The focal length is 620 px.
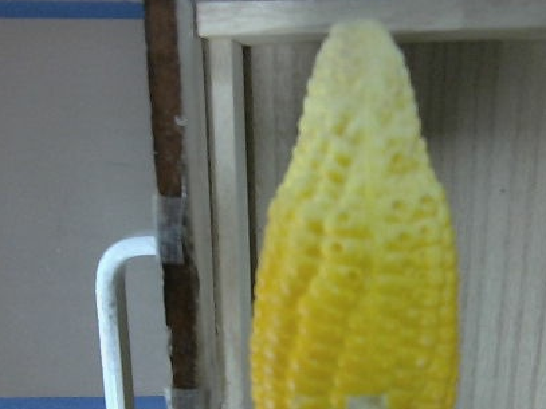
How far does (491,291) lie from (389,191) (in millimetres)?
167

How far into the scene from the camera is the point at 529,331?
258mm

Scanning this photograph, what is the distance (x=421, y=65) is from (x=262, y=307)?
0.496 ft

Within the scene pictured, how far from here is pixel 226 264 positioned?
21.6cm

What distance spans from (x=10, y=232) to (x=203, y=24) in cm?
24.2

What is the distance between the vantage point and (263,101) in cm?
24.5

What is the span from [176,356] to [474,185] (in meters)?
0.14

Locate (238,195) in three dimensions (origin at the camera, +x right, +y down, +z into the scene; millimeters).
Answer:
(-12, -3, 214)

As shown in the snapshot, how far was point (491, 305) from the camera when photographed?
256 mm

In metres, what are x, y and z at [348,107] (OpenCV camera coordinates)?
(0.013, -0.017, 0.111)

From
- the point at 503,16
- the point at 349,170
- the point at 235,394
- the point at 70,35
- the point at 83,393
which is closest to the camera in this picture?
the point at 349,170

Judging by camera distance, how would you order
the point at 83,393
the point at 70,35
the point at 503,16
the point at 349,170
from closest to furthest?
the point at 349,170 → the point at 503,16 → the point at 70,35 → the point at 83,393

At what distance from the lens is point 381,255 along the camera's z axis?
0.11 meters

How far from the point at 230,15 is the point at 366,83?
3.82 inches

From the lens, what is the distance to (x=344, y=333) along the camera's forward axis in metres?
0.11

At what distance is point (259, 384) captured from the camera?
0.12 m

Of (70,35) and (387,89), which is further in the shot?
(70,35)

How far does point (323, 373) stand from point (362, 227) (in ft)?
0.09

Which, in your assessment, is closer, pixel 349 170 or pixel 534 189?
pixel 349 170

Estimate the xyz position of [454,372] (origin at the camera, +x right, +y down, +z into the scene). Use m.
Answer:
(0.036, 0.033, 0.120)

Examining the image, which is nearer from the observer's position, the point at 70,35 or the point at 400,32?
the point at 400,32

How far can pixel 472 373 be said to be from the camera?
0.26 m

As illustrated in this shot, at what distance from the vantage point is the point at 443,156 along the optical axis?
24.6 centimetres
